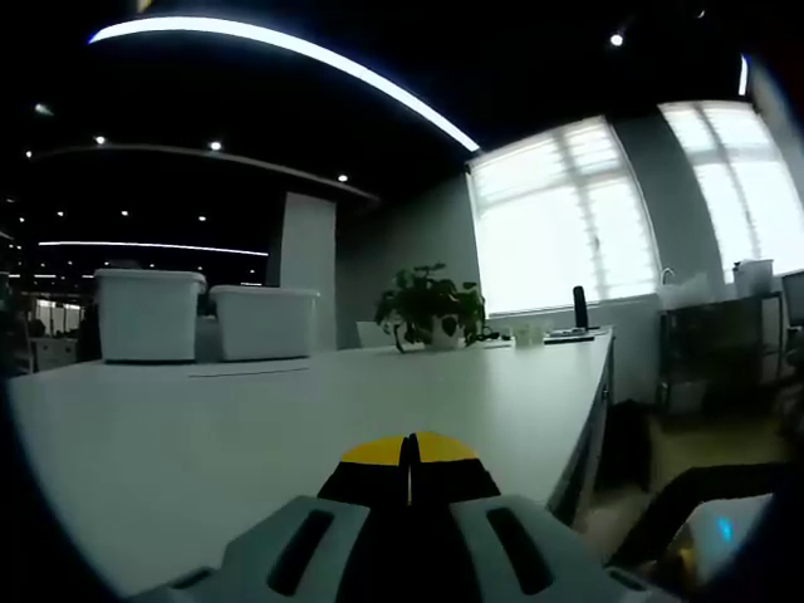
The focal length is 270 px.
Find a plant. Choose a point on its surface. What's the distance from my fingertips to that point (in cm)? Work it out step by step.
Where the fingertips would meet: at (404, 408), depth ≈ 12.4 cm
Plant: at (420, 298), depth ≈ 95.2 cm
Ahead = object depth - fingertip depth = 95.2 - 12.4 = 82.8 cm
Right of the fingertips ≈ 4.1 cm
Down from the fingertips ≈ -7.8 cm
Total distance = √(ahead² + right² + down²) = √(82.8² + 4.1² + (-7.8)²) = 83.3 cm
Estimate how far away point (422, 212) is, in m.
3.163
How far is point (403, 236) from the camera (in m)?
3.374
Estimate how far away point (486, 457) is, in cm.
12.8
